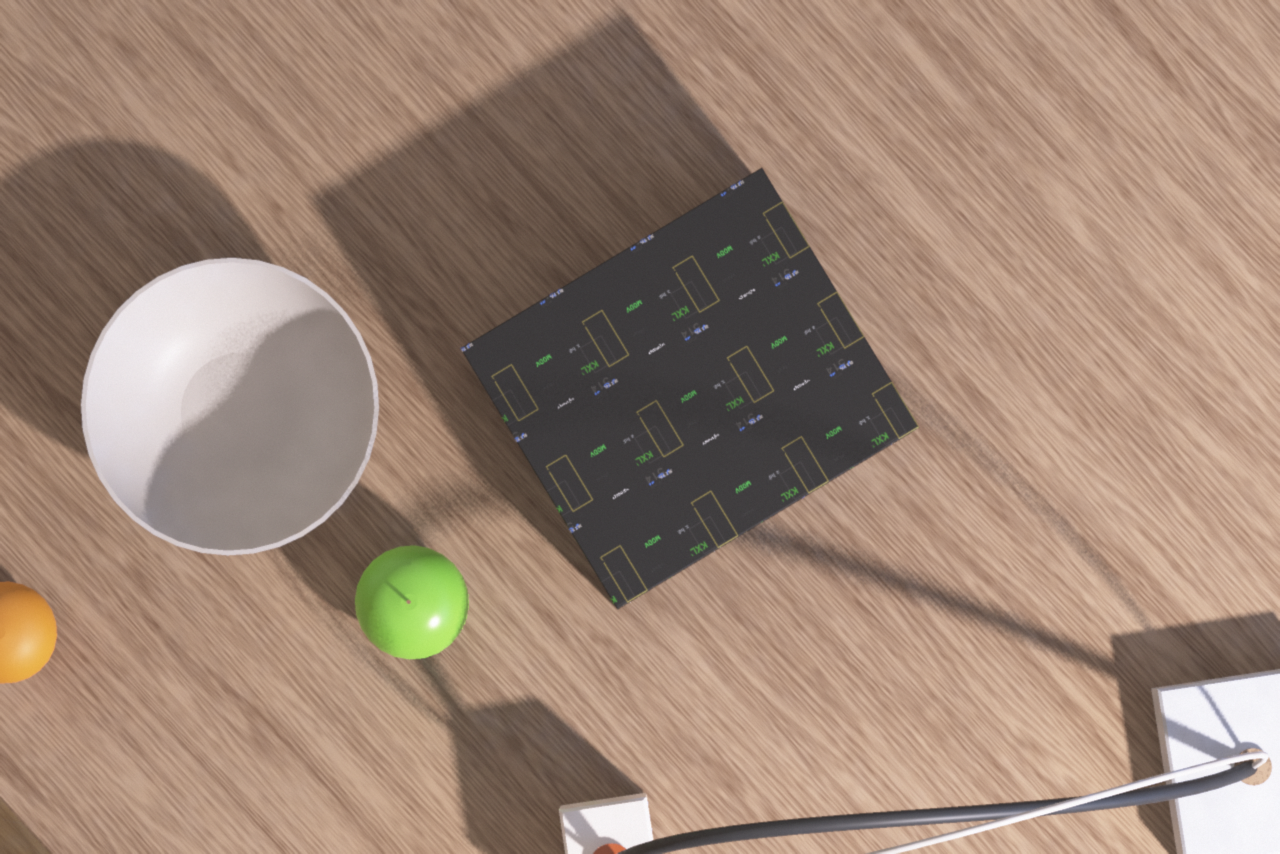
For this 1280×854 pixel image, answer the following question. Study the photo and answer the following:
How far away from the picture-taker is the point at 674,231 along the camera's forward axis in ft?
8.93

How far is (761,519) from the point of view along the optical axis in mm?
2712

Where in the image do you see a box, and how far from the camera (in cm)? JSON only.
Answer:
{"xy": [689, 388], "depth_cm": 271.6}

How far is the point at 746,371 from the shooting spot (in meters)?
2.72

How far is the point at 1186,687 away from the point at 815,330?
34.0cm

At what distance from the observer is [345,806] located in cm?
279.3

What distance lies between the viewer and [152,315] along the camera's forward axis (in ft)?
9.09

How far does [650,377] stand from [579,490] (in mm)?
86

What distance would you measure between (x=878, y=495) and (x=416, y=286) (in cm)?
33.8

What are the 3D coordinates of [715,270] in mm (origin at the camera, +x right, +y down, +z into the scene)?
(49, -101, 2719)

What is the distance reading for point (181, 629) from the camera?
2.80m

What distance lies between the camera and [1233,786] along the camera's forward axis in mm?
2754

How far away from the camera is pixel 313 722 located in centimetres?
279.6

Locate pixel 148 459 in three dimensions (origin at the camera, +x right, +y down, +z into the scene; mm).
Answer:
(-325, 21, 2785)

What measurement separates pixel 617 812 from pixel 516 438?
250mm
